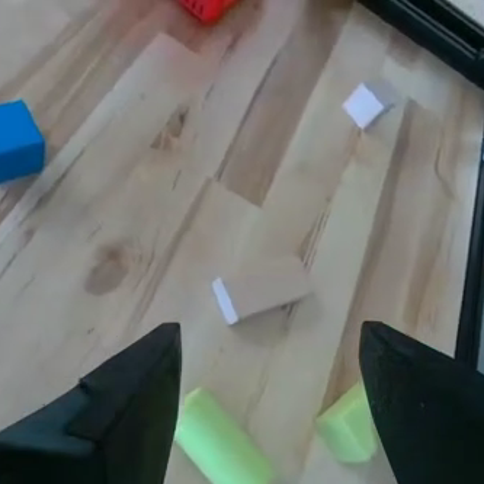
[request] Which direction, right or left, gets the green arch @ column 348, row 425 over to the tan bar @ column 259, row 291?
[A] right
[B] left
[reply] B
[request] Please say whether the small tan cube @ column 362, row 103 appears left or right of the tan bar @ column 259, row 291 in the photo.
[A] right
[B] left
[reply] A
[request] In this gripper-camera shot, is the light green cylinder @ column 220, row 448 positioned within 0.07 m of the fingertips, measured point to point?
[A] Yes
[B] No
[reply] B
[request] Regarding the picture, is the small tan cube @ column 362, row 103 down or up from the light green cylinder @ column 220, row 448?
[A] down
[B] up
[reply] B
